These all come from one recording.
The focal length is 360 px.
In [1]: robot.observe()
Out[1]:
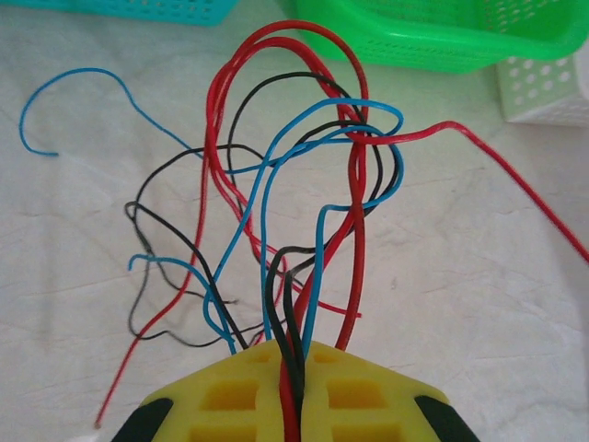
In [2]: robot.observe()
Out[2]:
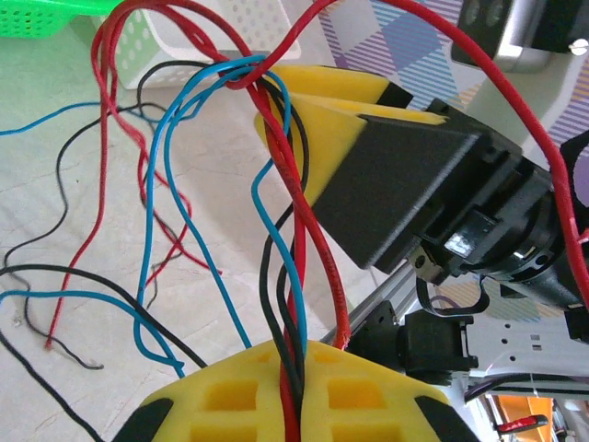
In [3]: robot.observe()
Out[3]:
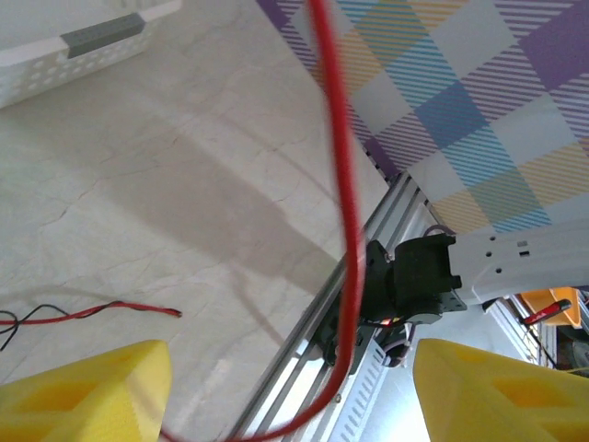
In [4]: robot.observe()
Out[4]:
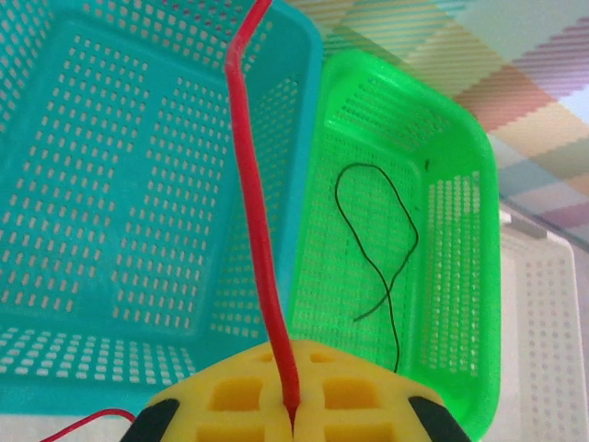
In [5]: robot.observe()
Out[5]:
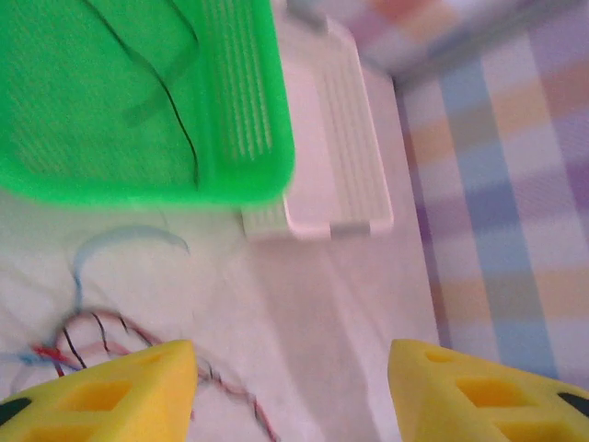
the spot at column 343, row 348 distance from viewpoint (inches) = 19.6
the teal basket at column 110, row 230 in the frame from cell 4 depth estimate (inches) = 12.6
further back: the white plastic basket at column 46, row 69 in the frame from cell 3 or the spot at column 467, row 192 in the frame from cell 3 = spot at column 467, row 192 in the frame from cell 3
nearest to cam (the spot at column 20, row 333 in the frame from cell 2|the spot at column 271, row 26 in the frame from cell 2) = spot at column 20, row 333 in the frame from cell 2
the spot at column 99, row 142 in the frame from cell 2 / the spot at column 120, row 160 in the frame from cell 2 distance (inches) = 0.9
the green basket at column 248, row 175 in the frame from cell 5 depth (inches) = 14.6
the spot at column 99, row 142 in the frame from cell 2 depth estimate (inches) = 12.4
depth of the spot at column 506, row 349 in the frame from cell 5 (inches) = 26.8
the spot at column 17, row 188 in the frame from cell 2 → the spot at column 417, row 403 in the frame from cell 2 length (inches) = 12.0
